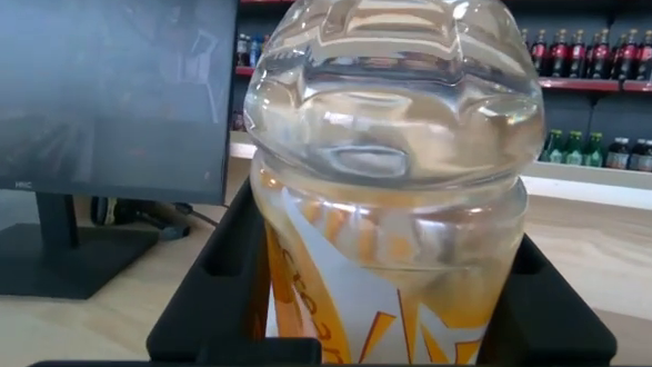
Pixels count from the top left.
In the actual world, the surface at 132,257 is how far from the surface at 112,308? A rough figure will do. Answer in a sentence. As the crow flies, the surface at 132,257 to the surface at 112,308 is 0.10 metres.
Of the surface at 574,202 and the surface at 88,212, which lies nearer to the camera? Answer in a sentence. When the surface at 574,202 and the surface at 88,212 are compared by distance to the camera, the closer is the surface at 574,202.
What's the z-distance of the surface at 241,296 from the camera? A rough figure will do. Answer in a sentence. Measured from the camera, the surface at 241,296 is 0.07 metres away.
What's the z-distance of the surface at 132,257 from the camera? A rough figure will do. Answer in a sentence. Relative to the camera, the surface at 132,257 sits at a depth of 0.51 metres.
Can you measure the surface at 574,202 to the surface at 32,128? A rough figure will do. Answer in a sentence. The distance of the surface at 574,202 from the surface at 32,128 is about 0.67 metres.
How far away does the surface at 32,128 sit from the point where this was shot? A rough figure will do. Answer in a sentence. The surface at 32,128 appears at a camera distance of 0.45 metres.
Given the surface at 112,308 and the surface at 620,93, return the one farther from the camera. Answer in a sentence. In this photo, of the surface at 112,308 and the surface at 620,93, the more distant one is the surface at 620,93.
